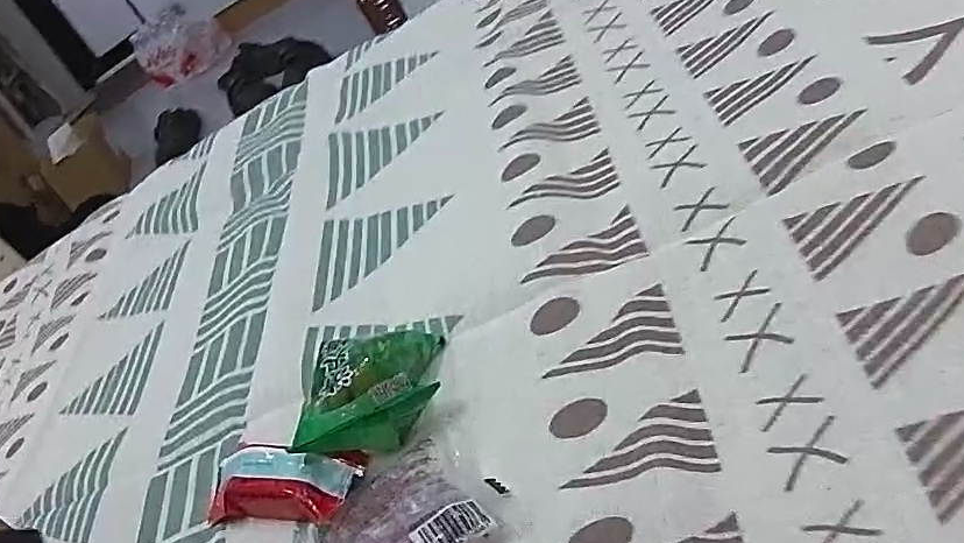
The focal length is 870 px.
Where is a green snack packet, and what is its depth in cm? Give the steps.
Pixel: (371, 388)
Opposite edges: (359, 450), (377, 335)
Span in pixels = √((377 − 359)² + (450 − 335)²) = 116 px
Physical span ≈ 3.8 cm
Depth = focal length × physical span / span in pixels = 870 × 3.8 / 116 = 28.5 cm
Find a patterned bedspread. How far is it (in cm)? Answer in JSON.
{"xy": [908, 225], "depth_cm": 23.1}
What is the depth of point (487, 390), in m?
0.28
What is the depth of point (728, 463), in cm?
21.6
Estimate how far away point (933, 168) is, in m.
0.24
